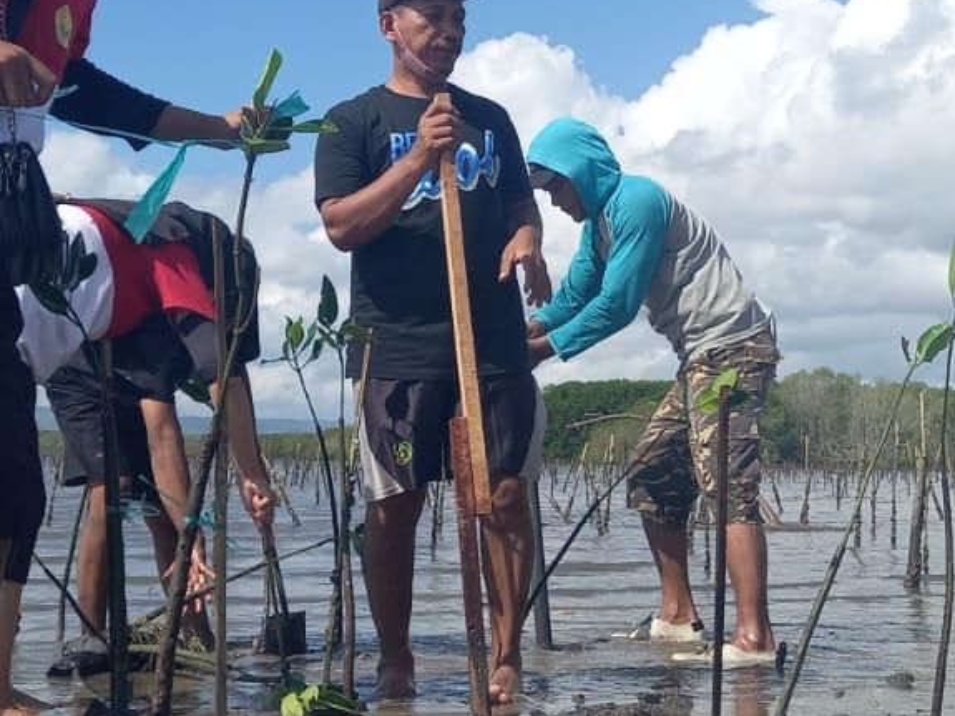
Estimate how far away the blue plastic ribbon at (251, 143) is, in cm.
190.3
